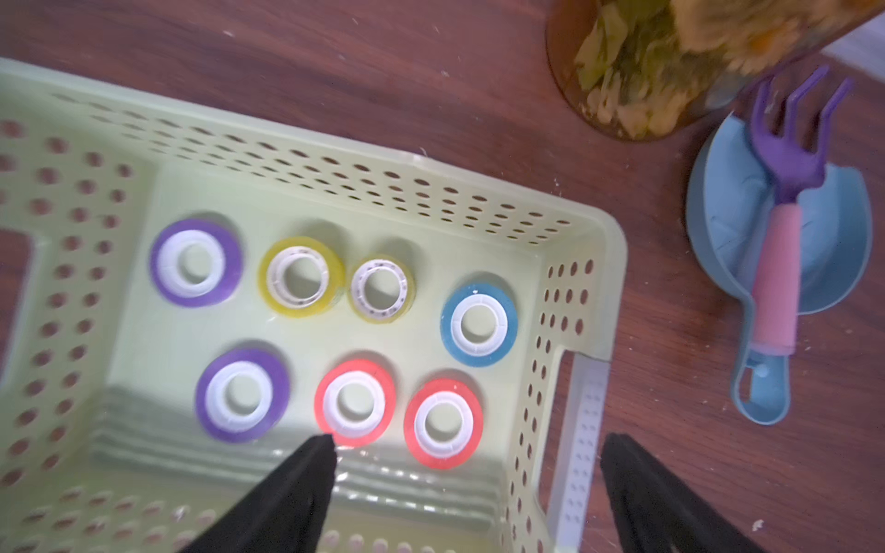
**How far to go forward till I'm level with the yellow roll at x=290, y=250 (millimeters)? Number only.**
128

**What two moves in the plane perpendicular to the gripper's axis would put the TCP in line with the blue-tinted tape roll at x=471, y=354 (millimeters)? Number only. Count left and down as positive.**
-12, +58

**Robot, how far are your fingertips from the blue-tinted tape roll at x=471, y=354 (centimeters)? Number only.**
13

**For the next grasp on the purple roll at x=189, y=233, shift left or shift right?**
left

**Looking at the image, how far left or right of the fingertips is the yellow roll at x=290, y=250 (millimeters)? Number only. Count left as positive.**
+109

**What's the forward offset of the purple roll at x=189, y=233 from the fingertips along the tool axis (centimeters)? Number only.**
13

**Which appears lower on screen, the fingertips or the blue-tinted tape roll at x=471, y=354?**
the fingertips

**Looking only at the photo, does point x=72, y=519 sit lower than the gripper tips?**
yes

